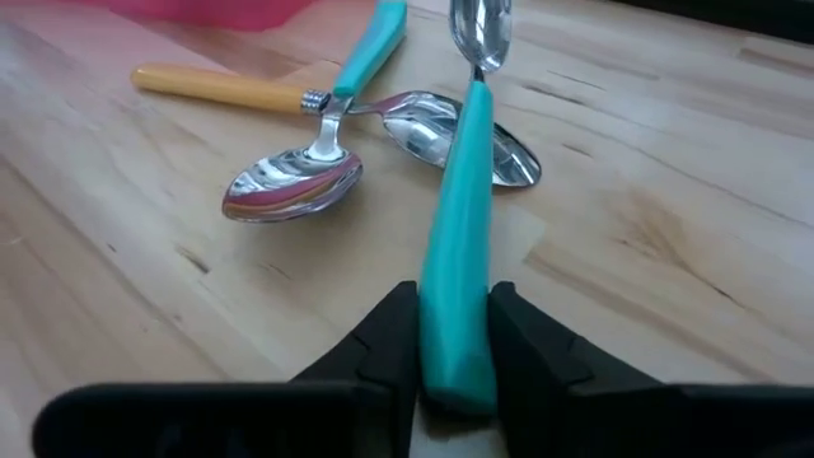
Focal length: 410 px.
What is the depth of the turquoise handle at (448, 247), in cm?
10.1
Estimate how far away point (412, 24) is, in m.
0.220
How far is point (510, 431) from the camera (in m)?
0.084
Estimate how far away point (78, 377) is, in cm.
9.1
